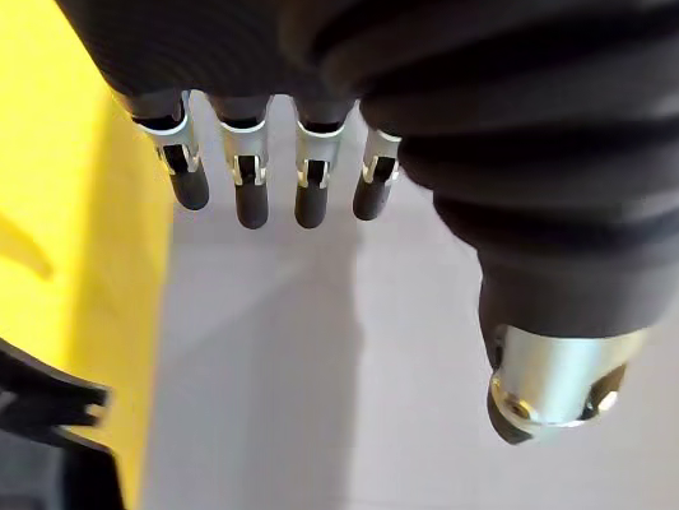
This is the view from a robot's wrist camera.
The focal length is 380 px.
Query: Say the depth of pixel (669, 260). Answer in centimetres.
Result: Approximately 7.9 centimetres.
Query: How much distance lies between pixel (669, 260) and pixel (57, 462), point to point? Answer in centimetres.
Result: About 21.6 centimetres apart.
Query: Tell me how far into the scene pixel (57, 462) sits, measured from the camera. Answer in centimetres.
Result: The depth is 15.3 centimetres.
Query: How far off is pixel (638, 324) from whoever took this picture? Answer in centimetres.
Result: 9.4 centimetres or so.
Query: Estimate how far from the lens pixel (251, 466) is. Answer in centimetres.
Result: Roughly 59.9 centimetres.
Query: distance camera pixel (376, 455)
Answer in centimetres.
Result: Looks like 60.7 centimetres.
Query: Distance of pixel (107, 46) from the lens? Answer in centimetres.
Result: That's 6.5 centimetres.
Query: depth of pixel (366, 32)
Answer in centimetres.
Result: Depth: 6.5 centimetres.
